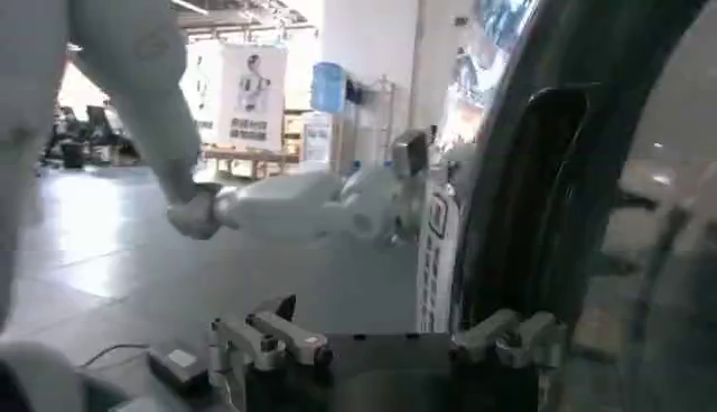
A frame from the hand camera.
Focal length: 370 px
- does point [403, 106] exceed 2 m in distance from the camera
= yes
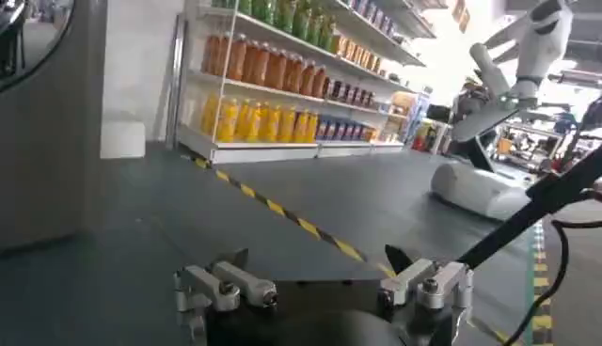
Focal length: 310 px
- does point [425, 198] exceed 1.5 m in distance from the camera
= yes
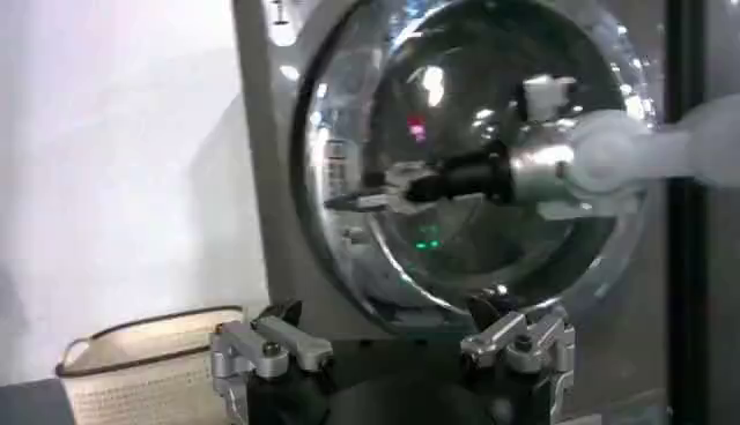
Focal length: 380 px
- does point [346, 312] exceed 0.4 m in distance from the camera
= yes
